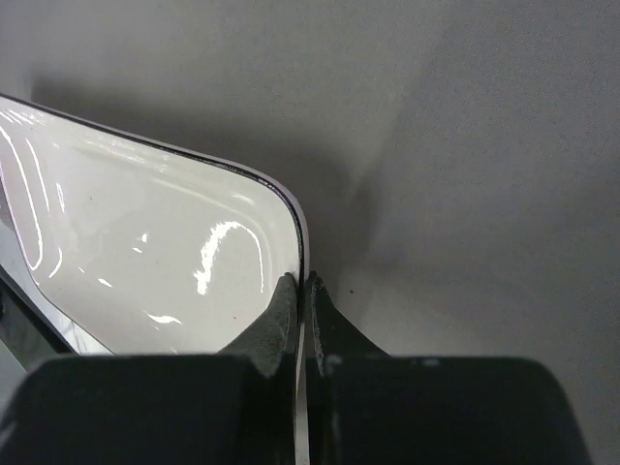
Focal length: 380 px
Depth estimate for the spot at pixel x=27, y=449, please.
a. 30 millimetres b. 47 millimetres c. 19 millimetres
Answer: a
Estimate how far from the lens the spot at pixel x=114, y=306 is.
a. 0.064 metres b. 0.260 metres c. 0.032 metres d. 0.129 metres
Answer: b
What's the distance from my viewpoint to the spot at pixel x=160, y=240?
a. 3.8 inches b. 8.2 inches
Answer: b
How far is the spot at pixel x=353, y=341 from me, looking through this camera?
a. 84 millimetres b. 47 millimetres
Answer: a
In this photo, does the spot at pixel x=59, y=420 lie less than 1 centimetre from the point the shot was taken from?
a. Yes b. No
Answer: b
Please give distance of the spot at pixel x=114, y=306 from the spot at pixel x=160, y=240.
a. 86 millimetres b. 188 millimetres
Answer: a
